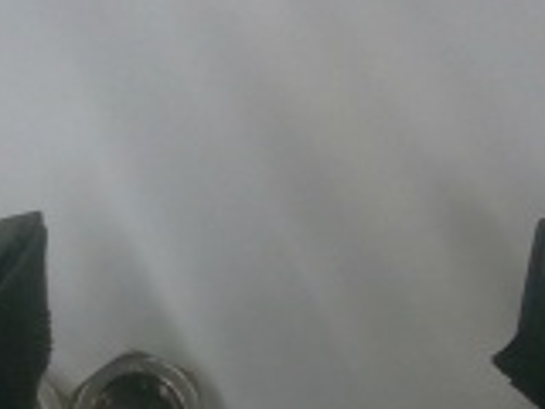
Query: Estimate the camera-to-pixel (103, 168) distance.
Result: 0.143 m
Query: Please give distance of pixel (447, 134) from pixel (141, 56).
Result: 0.065 m
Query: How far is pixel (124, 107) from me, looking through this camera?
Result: 0.148 m
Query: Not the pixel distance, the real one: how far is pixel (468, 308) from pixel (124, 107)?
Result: 0.078 m
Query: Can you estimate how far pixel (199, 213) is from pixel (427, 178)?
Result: 0.047 m
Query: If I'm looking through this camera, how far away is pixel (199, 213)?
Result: 0.143 m
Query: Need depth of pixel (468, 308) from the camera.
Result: 0.144 m
